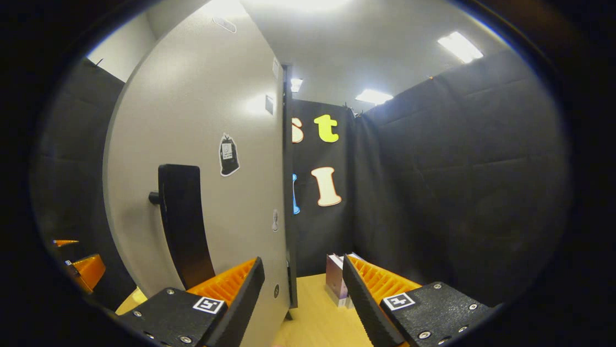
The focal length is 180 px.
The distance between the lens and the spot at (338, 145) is 145.0 centimeters.
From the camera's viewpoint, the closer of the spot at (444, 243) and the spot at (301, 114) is the spot at (444, 243).
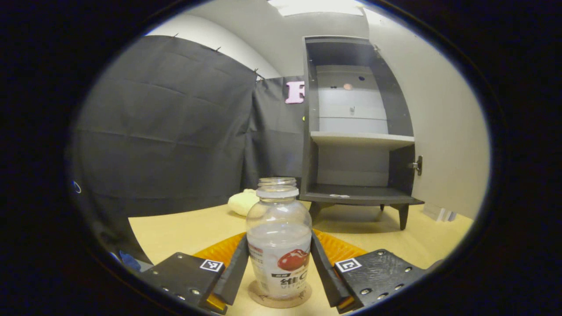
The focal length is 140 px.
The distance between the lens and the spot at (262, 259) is 10.1 centimeters.
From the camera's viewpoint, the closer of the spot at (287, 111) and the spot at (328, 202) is the spot at (328, 202).
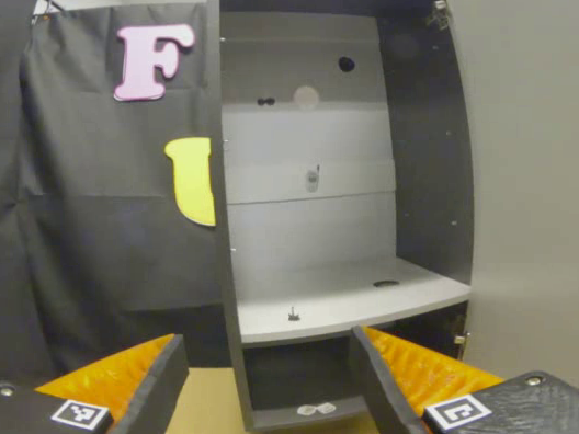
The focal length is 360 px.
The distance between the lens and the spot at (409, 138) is 59.6 centimeters.
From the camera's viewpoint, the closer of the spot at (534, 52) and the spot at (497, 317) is the spot at (534, 52).
